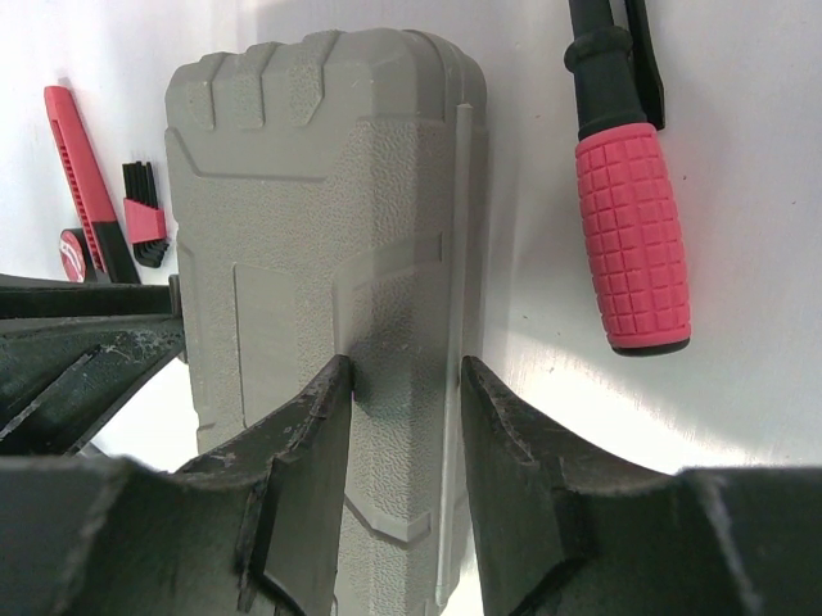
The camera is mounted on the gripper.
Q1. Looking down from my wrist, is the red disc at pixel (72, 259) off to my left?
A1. yep

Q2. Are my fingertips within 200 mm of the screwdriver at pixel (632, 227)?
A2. yep

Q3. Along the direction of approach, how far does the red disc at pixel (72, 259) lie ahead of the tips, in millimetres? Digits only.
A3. 173

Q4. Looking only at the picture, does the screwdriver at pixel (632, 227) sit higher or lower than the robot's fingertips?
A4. higher

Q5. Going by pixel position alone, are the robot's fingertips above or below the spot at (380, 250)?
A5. below

